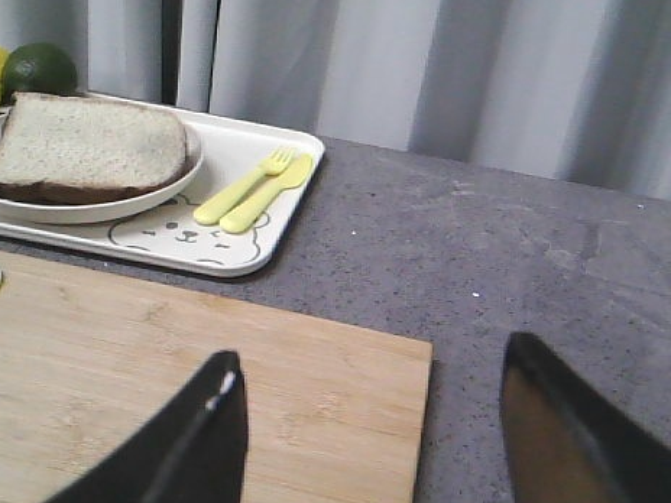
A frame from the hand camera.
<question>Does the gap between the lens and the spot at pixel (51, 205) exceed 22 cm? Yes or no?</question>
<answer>Yes</answer>
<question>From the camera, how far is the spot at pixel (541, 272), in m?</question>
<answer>0.575 m</answer>
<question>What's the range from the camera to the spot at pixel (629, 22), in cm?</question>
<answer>67.2 cm</answer>
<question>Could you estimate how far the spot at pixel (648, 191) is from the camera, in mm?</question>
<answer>736 mm</answer>
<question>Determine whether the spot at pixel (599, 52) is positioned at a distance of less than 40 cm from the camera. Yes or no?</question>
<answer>No</answer>
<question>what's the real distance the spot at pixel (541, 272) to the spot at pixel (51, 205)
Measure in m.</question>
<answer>0.382 m</answer>
